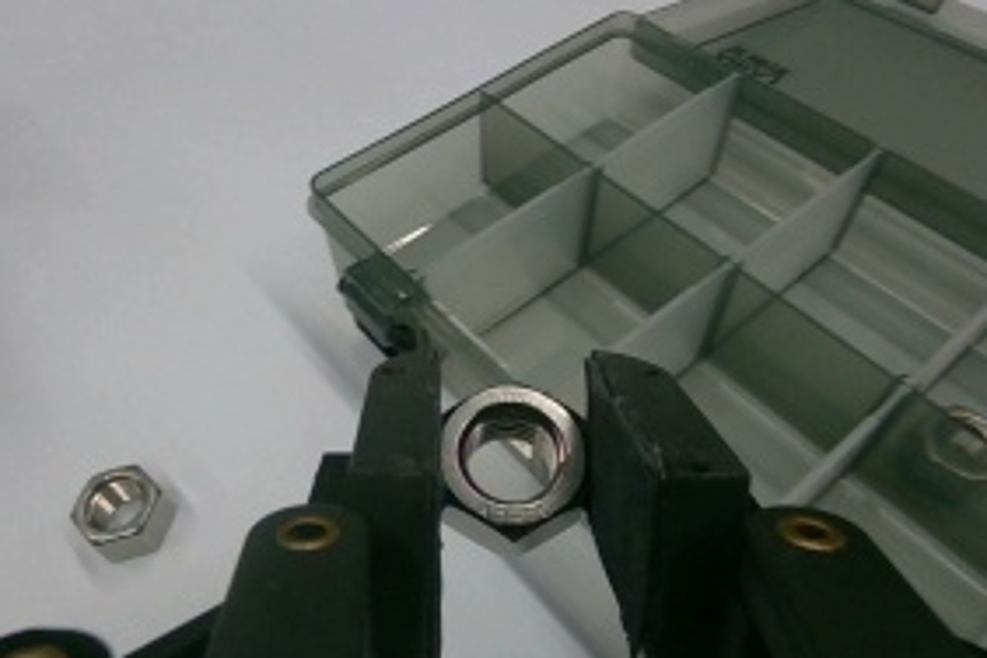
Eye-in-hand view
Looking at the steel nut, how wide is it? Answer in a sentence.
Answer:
The steel nut has a width of 24 millimetres.
